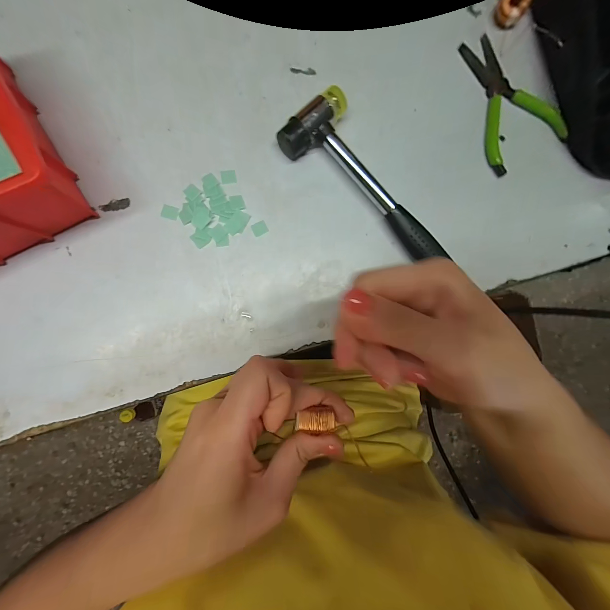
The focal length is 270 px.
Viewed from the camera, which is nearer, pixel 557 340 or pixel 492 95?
pixel 492 95

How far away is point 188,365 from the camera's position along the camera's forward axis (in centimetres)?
20.8

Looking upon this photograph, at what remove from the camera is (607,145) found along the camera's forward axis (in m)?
0.227

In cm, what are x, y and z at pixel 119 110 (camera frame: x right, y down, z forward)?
(-14.5, -15.1, 21.0)

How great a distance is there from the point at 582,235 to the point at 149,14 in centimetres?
41.7

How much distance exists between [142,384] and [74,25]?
283mm

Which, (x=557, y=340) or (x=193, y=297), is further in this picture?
(x=557, y=340)

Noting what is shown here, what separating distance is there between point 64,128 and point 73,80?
3.9 cm

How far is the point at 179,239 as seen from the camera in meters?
0.211

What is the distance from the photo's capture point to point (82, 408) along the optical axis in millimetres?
198

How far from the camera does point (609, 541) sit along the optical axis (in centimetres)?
18.3

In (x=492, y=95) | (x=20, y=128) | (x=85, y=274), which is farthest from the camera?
(x=492, y=95)

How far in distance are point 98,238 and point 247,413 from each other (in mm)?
182

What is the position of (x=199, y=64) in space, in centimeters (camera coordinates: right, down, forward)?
(-8.6, -19.4, 21.8)

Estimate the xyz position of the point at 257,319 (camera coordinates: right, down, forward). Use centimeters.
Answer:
(-3.8, 1.2, 21.6)

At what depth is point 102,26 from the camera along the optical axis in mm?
210

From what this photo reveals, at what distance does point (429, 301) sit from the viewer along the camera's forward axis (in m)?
0.130

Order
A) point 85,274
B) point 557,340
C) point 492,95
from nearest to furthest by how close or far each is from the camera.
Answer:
point 85,274, point 492,95, point 557,340

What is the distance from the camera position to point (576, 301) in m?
1.042

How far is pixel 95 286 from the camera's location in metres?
0.203

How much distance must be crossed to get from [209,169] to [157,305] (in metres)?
0.116

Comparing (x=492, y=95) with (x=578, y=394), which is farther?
(x=578, y=394)

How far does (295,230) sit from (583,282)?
4.500 ft
